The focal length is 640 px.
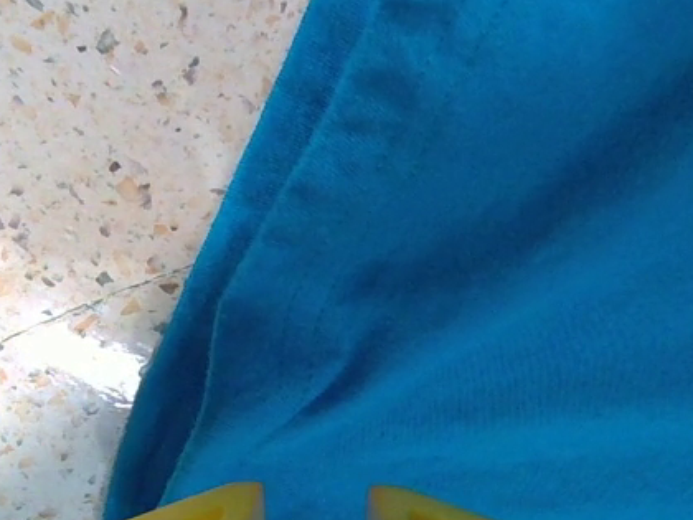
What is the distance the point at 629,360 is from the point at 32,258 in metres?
0.124

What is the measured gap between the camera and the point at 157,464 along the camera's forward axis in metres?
0.125

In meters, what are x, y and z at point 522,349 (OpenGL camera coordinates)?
(0.037, -0.019, -0.136)

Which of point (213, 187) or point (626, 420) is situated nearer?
point (213, 187)

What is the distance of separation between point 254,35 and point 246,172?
2.2 cm

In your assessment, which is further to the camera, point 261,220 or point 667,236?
point 667,236

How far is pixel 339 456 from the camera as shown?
0.136 meters

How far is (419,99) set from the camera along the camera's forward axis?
113 mm

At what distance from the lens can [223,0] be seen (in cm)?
10.2

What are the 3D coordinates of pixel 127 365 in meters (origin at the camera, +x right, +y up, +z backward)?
(-0.041, -0.020, -0.118)

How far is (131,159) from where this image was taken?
0.106m

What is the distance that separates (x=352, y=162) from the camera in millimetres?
114

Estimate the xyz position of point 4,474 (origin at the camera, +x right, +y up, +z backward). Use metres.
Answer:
(-0.067, -0.042, -0.119)

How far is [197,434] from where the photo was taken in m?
0.123

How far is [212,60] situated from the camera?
104 mm

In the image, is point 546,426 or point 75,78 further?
point 546,426

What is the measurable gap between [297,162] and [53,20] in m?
0.044

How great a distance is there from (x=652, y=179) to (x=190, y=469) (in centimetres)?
10.9

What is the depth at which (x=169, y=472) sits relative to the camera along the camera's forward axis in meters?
0.126

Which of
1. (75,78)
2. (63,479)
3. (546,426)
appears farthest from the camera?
(546,426)

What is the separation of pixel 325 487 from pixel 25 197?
8.5 centimetres

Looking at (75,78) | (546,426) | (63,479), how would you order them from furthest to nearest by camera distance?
(546,426) > (63,479) > (75,78)

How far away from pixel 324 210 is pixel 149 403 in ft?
0.163
